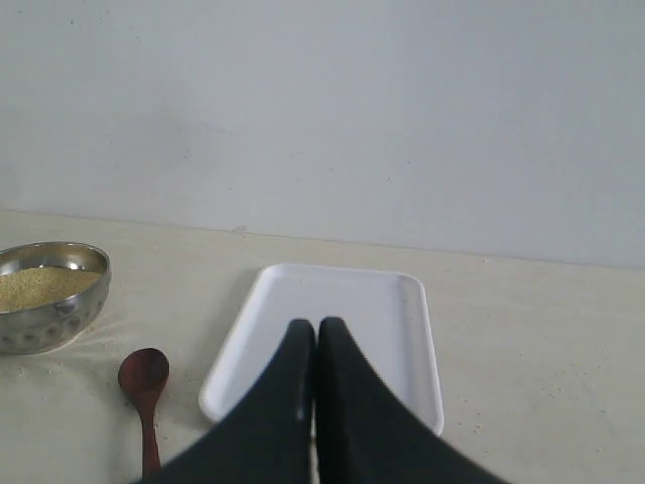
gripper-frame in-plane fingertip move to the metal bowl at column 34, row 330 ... Left: 241 mm, down: 166 mm.
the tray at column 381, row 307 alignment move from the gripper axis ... Right: 73 mm, down: 210 mm.
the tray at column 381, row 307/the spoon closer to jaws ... The spoon.
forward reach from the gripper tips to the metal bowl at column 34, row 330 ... 272 mm.
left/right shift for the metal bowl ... Left: 241 mm.
